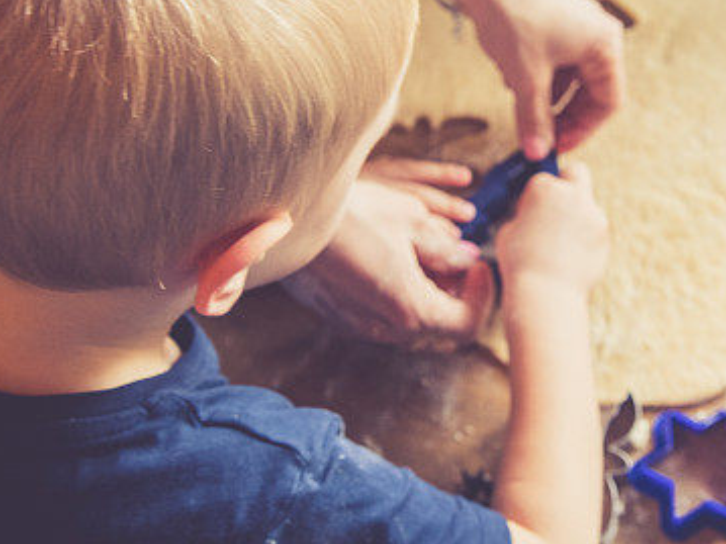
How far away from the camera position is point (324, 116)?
442 mm

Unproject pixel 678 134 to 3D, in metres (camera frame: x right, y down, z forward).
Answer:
(0.25, -0.11, 0.81)

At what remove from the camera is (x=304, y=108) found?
0.43m

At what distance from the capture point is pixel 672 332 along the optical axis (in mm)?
732

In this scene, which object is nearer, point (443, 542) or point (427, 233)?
point (443, 542)

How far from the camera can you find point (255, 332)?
0.79 metres

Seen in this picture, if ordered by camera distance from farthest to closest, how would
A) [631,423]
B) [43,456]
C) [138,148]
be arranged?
[631,423]
[43,456]
[138,148]

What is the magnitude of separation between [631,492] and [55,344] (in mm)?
371

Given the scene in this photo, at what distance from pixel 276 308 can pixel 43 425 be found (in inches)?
11.0

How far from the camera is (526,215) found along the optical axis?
0.74m

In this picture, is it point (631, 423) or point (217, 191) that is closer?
point (217, 191)

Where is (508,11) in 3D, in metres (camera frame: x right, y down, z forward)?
(0.11, -0.19, 0.75)

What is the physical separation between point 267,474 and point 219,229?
0.14 meters

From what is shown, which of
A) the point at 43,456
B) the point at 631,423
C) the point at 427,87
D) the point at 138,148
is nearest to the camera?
the point at 138,148

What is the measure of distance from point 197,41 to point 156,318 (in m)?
0.20

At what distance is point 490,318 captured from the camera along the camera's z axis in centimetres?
75

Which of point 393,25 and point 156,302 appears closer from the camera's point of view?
point 393,25

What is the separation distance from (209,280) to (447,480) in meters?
0.30

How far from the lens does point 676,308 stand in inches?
29.2

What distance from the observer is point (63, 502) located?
0.53 m

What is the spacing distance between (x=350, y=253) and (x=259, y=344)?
109 millimetres

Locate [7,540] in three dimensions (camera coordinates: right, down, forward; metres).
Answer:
(-0.16, 0.13, 0.54)

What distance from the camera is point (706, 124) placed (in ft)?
2.67
